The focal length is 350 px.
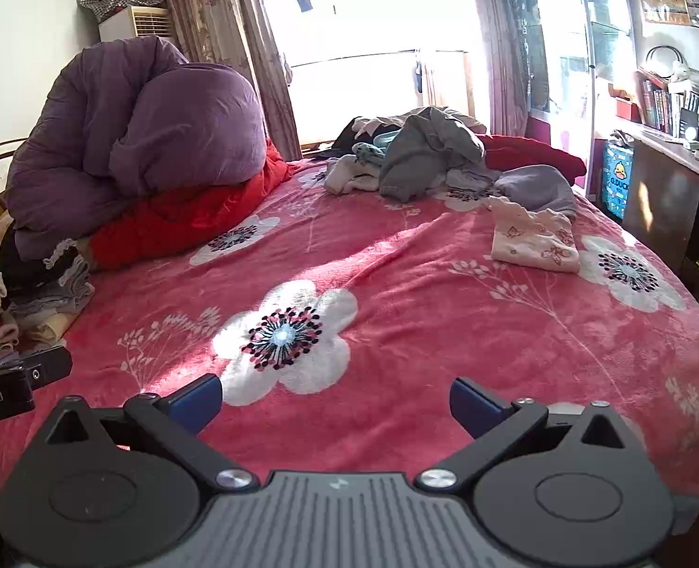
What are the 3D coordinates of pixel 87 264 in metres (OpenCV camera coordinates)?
(-0.598, -0.050, 0.630)

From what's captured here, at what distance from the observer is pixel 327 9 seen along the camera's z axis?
8.726 feet

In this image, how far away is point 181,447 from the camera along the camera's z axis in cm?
6.2

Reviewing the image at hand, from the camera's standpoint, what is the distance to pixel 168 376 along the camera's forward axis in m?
0.445

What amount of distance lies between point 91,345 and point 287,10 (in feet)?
9.615

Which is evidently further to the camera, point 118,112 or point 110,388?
point 118,112

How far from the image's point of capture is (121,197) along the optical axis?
83.5 centimetres

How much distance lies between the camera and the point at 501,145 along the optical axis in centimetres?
81.9

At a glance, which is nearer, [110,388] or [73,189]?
[110,388]

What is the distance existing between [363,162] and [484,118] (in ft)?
5.805

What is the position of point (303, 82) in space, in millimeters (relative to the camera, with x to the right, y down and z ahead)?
(-445, -2062, 3102)

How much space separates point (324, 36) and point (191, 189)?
9.985ft

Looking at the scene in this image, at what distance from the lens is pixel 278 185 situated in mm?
1067

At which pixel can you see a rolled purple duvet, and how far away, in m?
(131, 130), 0.684 m

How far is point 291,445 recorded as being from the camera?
342 mm

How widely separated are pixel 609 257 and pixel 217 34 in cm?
242.3

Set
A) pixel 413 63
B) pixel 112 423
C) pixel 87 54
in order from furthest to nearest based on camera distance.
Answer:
pixel 413 63 > pixel 87 54 > pixel 112 423

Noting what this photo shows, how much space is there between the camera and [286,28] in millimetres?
2410

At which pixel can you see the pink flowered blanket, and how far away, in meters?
(411, 307), 0.491 meters

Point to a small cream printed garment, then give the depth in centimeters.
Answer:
(535, 242), 53.5 centimeters
